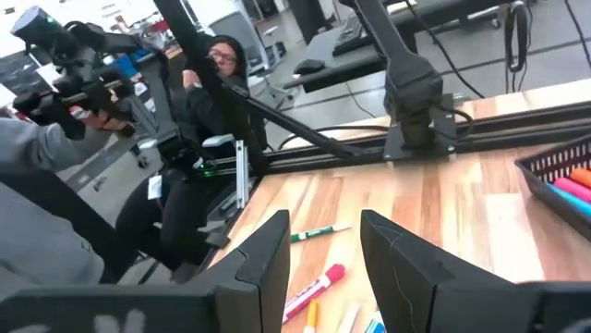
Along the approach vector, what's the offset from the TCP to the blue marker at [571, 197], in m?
0.198 m
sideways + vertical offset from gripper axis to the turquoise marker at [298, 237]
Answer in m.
0.008 m left and 0.231 m down
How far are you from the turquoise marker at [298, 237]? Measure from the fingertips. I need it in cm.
40.7 cm
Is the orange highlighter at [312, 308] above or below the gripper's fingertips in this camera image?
below
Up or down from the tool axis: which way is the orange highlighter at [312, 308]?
down
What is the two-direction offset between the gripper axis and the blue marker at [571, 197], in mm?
291 mm right and 90 mm down
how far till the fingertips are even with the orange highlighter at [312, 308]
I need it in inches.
8.0 in
